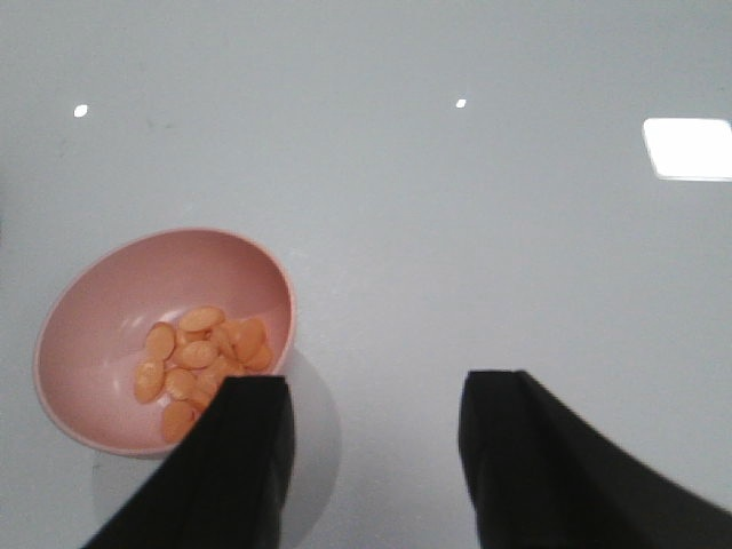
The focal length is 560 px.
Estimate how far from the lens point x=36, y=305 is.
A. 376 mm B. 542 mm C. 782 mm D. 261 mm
A
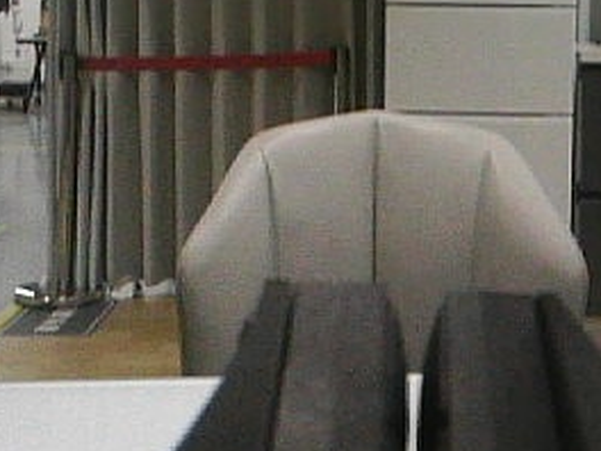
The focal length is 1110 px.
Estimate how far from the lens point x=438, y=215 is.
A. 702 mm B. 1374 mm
B
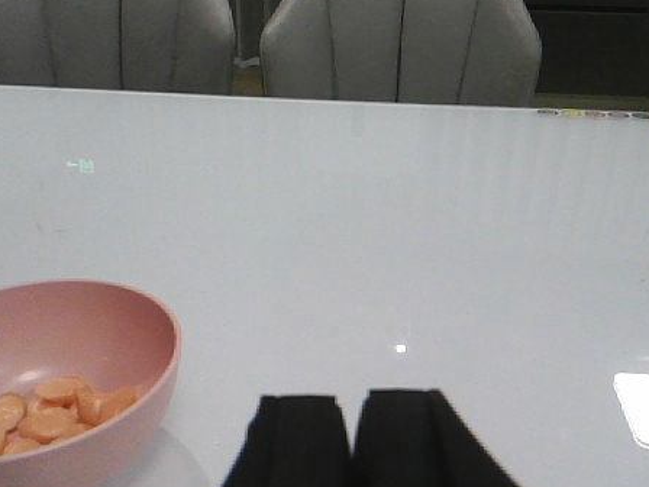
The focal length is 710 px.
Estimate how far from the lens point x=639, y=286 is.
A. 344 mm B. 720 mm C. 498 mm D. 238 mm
C
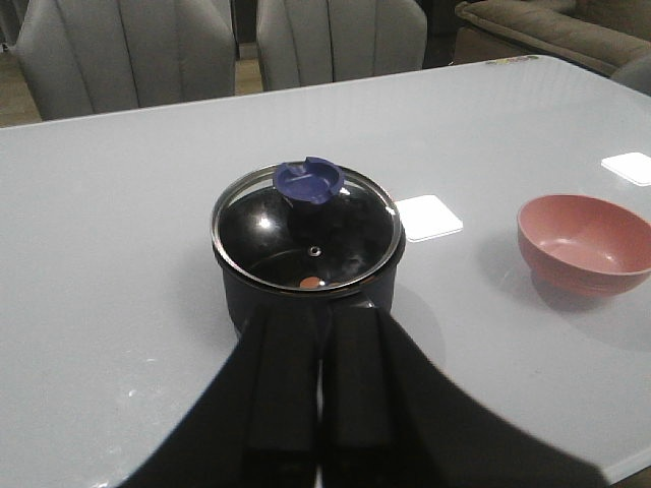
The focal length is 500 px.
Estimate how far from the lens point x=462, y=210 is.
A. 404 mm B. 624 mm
B
